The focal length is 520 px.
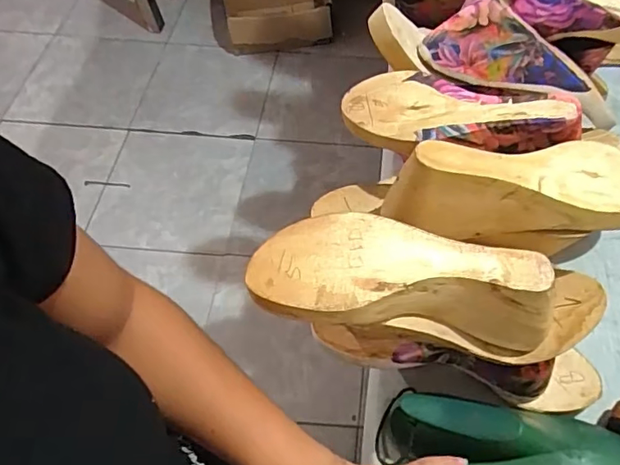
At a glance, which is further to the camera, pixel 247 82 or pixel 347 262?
pixel 247 82

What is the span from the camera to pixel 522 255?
1.215ft

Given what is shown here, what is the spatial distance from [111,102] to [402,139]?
5.387ft

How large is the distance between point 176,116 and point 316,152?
19.11 inches

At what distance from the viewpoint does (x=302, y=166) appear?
167.2 centimetres

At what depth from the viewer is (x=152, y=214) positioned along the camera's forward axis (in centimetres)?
159.7

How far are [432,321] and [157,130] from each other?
1.550 meters

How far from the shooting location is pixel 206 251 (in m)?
1.528

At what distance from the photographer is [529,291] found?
1.174 feet

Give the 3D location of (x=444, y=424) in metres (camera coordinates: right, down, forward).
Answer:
(0.114, 0.159, 0.446)

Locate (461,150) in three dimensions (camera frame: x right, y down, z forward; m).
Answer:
(0.122, -0.066, 0.403)

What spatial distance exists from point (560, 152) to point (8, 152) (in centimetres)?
38.0

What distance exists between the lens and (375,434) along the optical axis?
53.3 cm

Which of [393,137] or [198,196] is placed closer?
[393,137]

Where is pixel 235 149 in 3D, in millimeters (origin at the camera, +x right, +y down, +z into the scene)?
(-234, -277, 1744)

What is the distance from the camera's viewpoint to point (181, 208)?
159.9 centimetres

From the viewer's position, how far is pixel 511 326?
39.5 centimetres

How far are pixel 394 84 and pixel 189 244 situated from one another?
46.04 inches

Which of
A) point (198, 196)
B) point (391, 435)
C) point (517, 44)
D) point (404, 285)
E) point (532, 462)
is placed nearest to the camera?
point (404, 285)

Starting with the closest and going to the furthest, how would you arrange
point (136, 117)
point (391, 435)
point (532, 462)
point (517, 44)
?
point (532, 462) → point (517, 44) → point (391, 435) → point (136, 117)

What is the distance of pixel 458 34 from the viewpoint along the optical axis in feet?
1.549

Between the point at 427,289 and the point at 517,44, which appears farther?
the point at 517,44

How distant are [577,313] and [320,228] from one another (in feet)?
0.770
